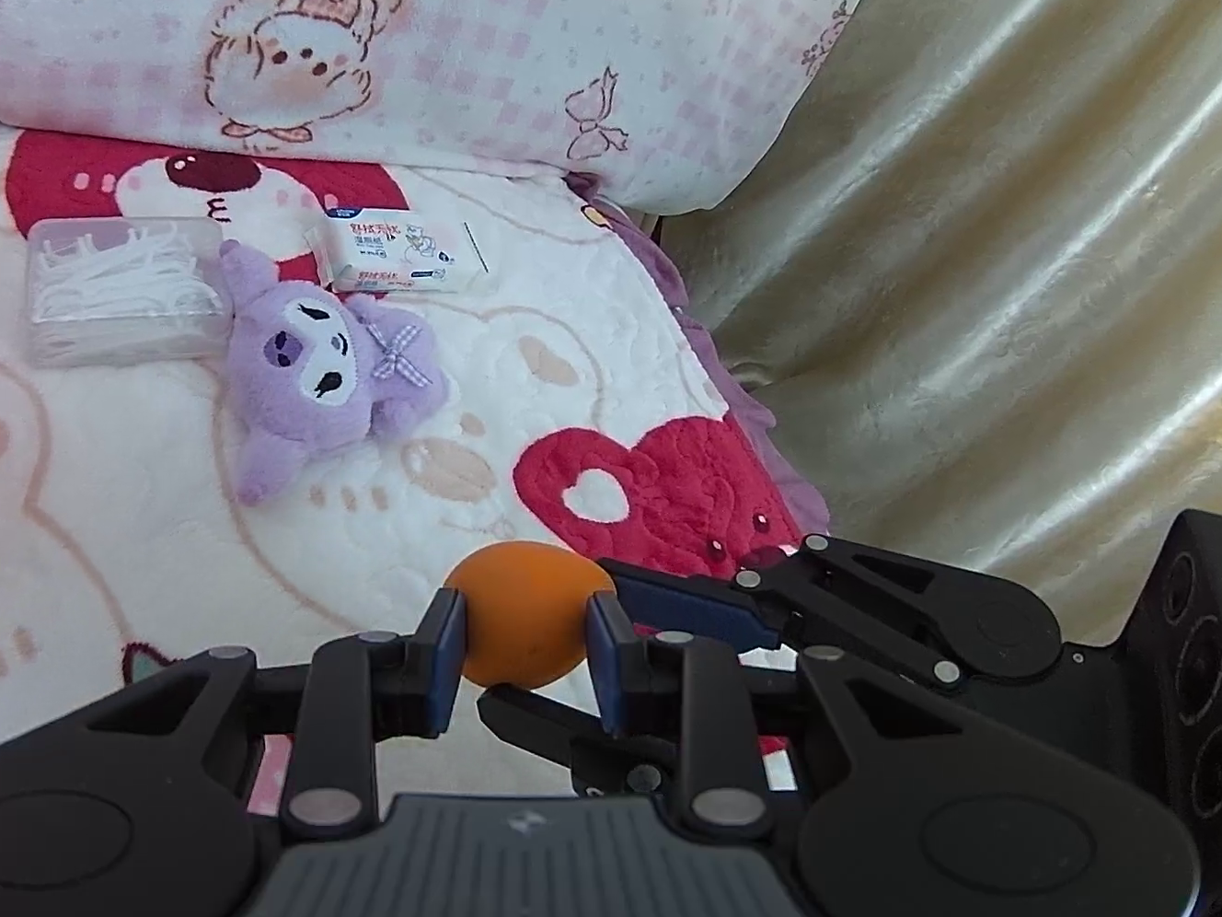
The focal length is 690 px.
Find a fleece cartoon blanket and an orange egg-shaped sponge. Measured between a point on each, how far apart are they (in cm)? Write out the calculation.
Fleece cartoon blanket: at (89, 541), depth ≈ 21.3 cm
Orange egg-shaped sponge: at (528, 592), depth ≈ 14.8 cm
Difference in the image plane ≈ 15.9 cm
Depth difference = 21.3 - 14.8 = 6.5 cm
Total distance = √(difference in the image plane² + depth difference²) = √(15.9² + 6.5²) = 17.2 cm
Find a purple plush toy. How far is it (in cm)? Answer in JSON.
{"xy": [319, 371], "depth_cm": 26.0}
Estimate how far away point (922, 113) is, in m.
0.552
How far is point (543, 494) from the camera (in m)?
0.334
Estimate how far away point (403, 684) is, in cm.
10.3
